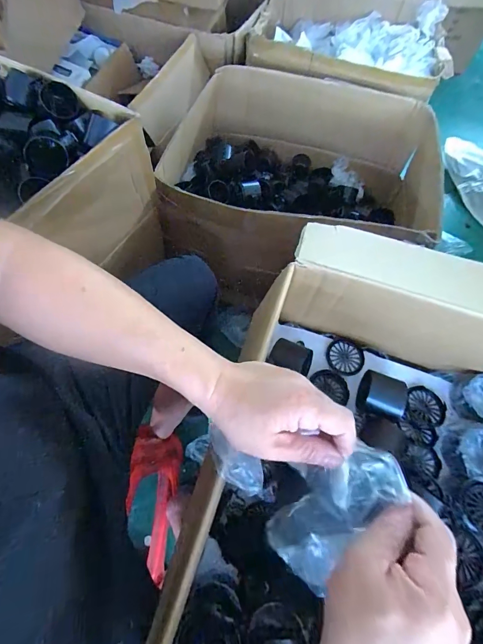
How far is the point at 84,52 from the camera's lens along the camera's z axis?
984mm

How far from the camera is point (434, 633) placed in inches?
9.29

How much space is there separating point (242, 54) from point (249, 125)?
29.9 centimetres

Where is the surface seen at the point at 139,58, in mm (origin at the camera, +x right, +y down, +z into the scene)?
(-343, -888, 1026)

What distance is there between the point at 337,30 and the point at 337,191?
604 millimetres

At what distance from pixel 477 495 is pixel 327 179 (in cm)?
88.4

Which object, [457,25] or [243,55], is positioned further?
[457,25]

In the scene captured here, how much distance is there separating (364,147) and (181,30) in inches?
26.77

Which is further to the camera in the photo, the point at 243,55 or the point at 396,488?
the point at 243,55

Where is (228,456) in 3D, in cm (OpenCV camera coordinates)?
(-1.4, 11.8, 32.8)

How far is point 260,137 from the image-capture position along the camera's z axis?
99.6 cm

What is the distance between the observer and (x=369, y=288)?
41.3cm

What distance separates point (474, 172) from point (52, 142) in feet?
5.07

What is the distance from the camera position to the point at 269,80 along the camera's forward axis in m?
0.85

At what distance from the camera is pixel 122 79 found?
1.06 m

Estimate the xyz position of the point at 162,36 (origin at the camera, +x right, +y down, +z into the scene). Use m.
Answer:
(-0.259, -0.930, 0.988)

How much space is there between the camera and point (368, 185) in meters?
1.04

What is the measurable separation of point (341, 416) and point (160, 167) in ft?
2.00

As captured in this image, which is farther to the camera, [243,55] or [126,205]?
[243,55]

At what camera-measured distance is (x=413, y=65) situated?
94.9 centimetres

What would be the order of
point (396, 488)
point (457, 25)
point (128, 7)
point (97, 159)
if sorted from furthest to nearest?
point (457, 25), point (128, 7), point (97, 159), point (396, 488)

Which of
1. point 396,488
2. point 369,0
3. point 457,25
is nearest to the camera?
point 396,488

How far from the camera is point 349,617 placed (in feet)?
0.83
